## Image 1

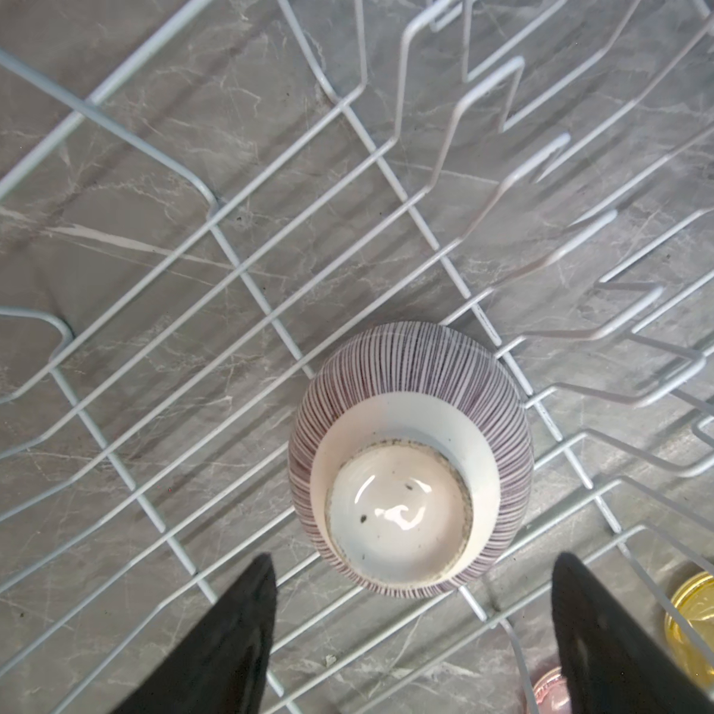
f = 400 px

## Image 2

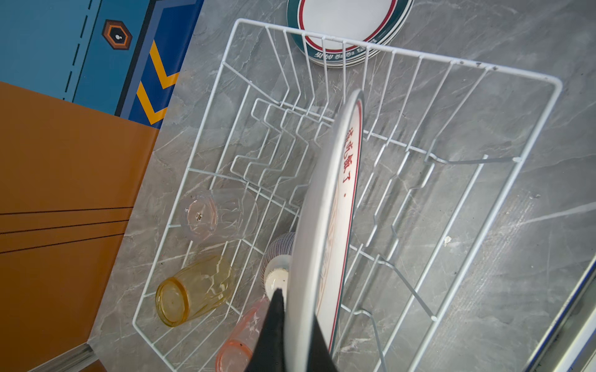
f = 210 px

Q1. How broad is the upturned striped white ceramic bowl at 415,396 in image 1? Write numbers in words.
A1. Four inches

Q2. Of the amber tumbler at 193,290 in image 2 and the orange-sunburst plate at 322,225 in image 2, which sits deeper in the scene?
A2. The amber tumbler

